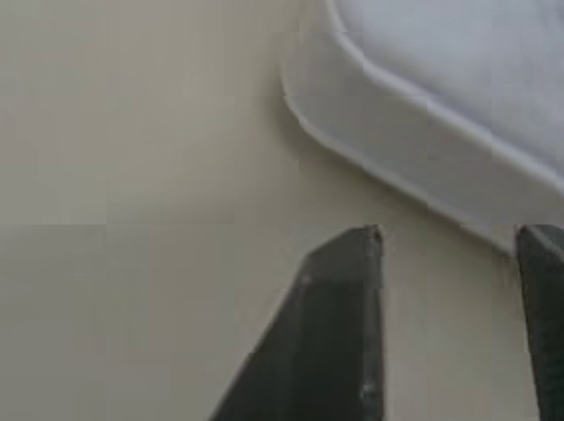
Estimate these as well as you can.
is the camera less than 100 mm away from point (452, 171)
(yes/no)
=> No.
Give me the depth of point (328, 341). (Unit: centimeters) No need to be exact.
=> Roughly 7 cm.
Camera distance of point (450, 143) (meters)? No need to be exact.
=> Roughly 0.12 m.
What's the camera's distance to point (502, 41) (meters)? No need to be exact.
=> Roughly 0.13 m.
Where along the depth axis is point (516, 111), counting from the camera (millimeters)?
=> Roughly 123 mm.
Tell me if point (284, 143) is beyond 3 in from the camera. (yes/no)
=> Yes.
